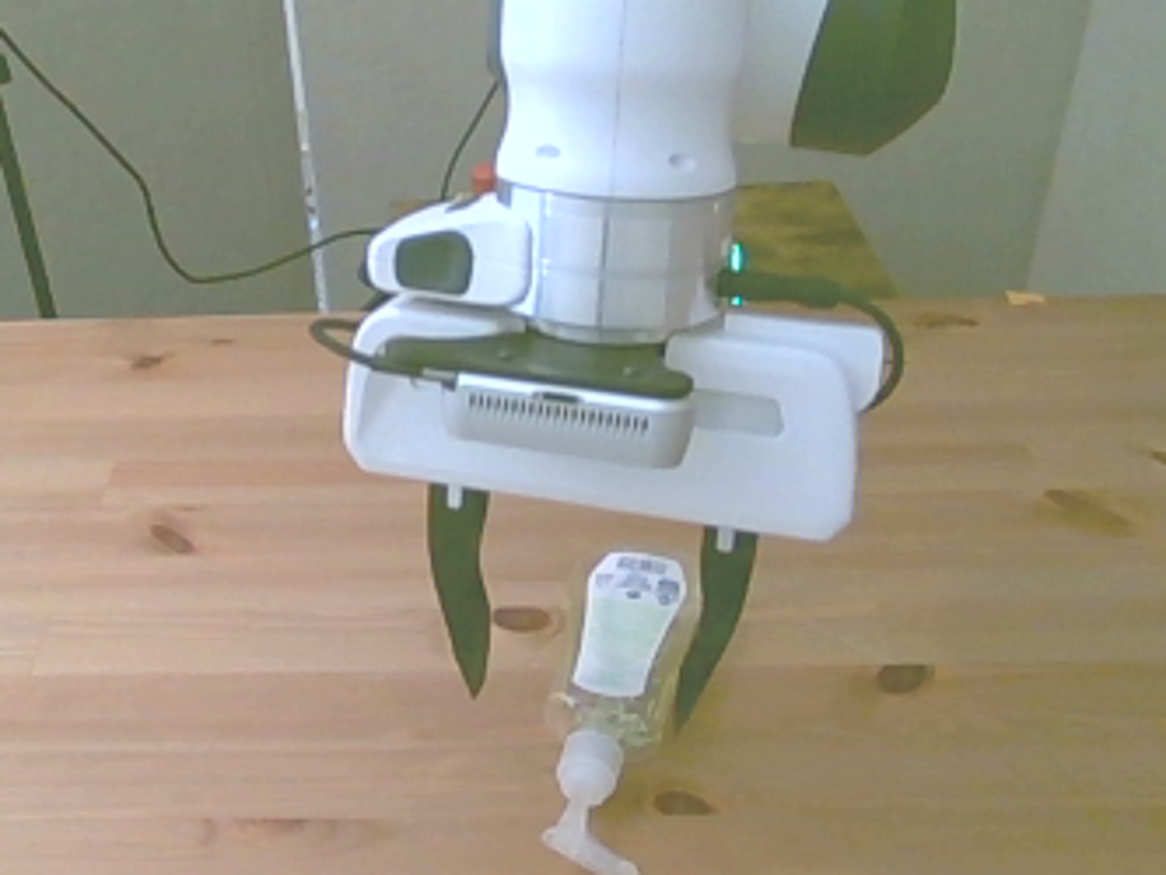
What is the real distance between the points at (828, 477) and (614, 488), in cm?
7.9
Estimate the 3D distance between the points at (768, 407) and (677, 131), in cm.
10.7
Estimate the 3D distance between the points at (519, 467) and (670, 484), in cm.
5.9
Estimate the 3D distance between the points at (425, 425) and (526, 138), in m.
0.124
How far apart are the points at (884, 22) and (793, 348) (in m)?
0.129
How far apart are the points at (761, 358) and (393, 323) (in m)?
0.138
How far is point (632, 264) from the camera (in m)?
0.471
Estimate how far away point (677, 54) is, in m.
0.448
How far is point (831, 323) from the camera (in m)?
0.492
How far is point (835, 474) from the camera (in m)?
0.495
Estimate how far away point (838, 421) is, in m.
0.489
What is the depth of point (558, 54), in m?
0.454
